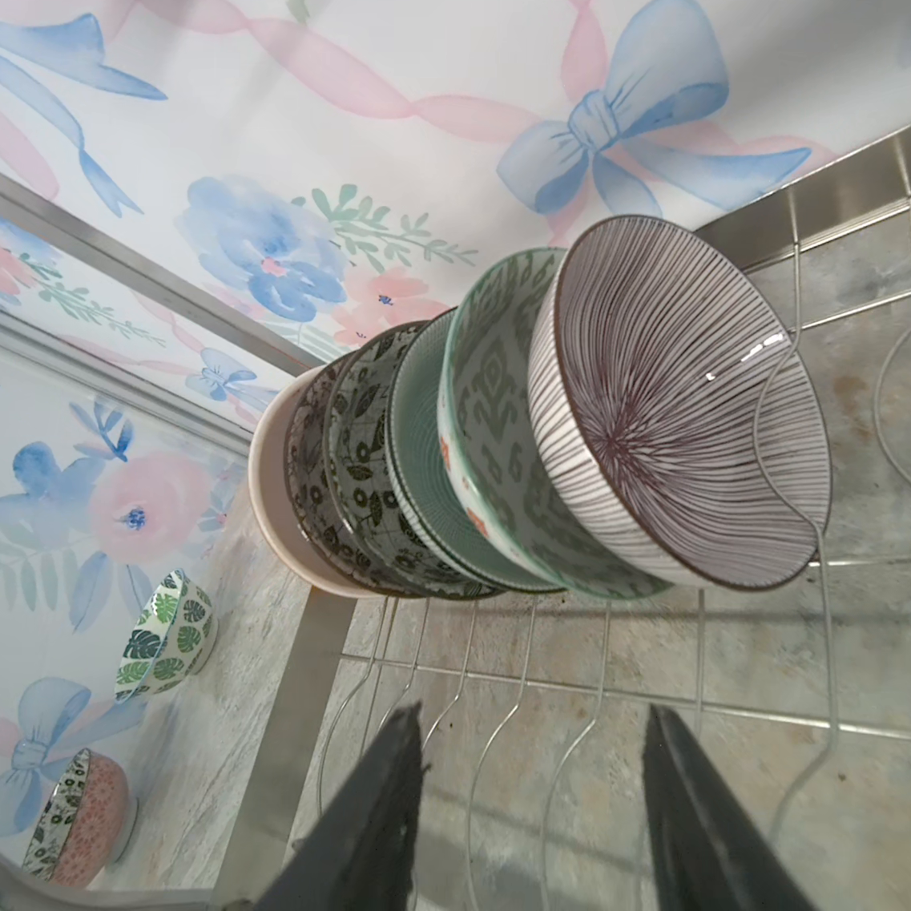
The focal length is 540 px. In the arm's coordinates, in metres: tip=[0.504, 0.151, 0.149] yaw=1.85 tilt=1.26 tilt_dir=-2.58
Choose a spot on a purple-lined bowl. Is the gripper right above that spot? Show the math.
Purple-lined bowl: pixel (679, 399)
Spot straight below the gripper: (798, 808)
Error right in the picture ≈ 0.015 m, ignoring height (the point only appears left of the landing spot because of the viewpoint)
Error up in the picture ≈ 0.113 m
Picture right, in the arm's axes = (cos(yaw), sin(yaw)) = (cos(1.85), sin(1.85)) = (-0.276, 0.961)
Picture up, in the arm's axes = (-sin(yaw), cos(yaw)) = (-0.961, -0.276)
Move = error right * picture right + error up * picture up = 0.015 * (-0.276, 0.961) + 0.113 * (-0.961, -0.276) = (-0.113, -0.017) m
New position = tip + move = (0.504, 0.151) + (-0.113, -0.017) = (0.391, 0.134) m
Distance to move = sqrt((-0.113)^2 + (-0.017)^2) = 0.114 m
Lined up (within 0.02 m)? 0.114 >= 0.02, so no
